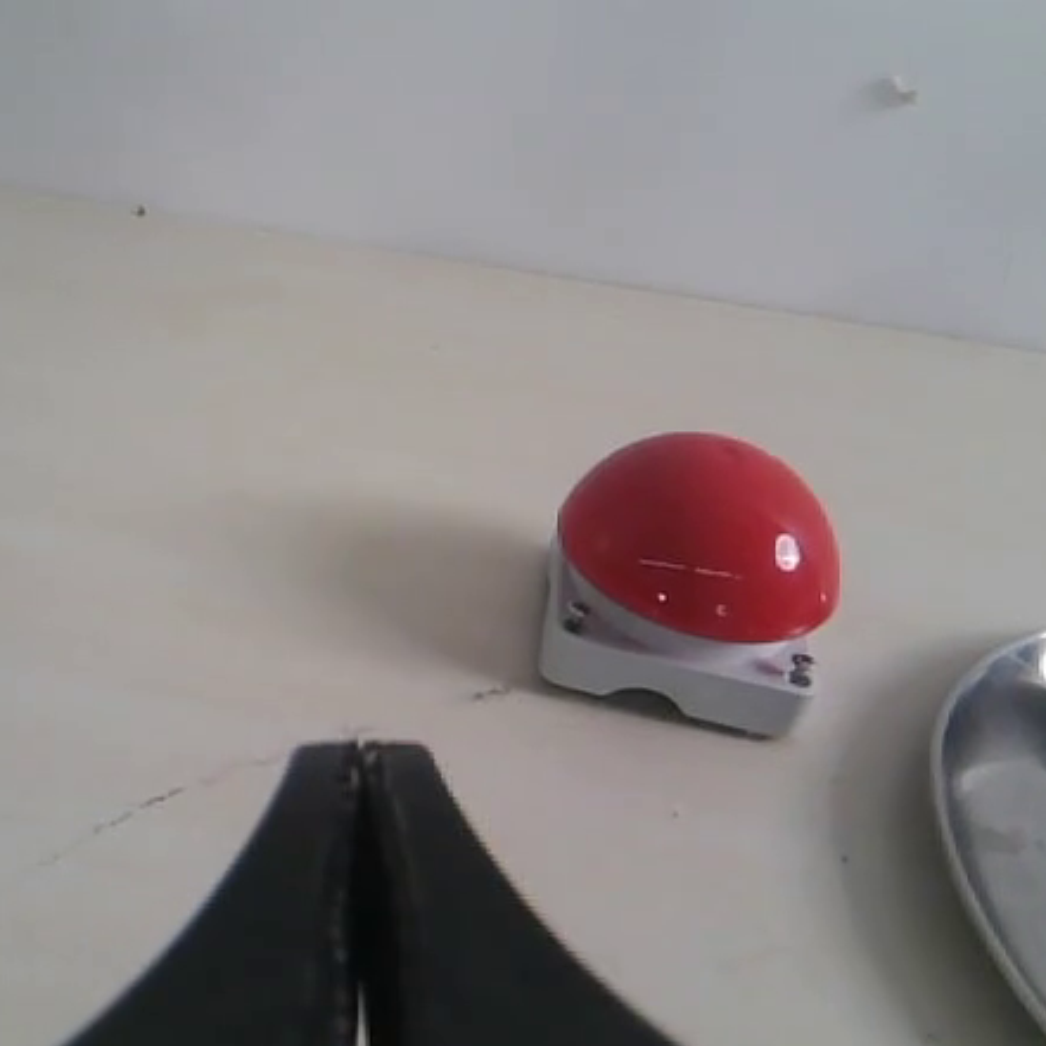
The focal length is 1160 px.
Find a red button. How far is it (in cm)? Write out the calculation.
Location: (693, 527)
Opposite edges: (563, 509), (839, 559)
Size in the image = √((839 - 563)² + (559 - 509)²) = 280 px
True size ≈ 8.5 cm
Distance from the camera = focal length · true size / size in the image = 1160 · 8.5 / 280 = 35.2 cm
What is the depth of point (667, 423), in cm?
54.8
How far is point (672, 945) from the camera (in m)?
0.314
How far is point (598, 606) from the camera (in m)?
0.372
